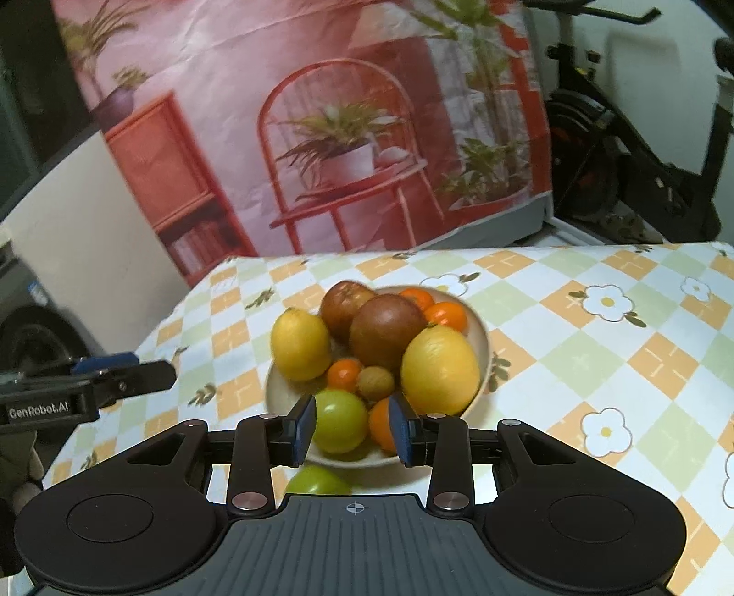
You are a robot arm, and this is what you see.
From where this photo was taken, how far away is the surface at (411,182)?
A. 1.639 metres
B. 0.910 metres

B

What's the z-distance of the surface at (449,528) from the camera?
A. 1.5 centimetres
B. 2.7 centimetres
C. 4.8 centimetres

C

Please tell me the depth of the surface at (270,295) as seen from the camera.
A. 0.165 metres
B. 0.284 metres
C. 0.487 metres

C

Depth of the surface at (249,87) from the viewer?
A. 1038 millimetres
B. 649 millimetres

B

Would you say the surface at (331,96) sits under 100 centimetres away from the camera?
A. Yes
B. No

A

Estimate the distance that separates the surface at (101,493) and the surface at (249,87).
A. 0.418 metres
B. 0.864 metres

B

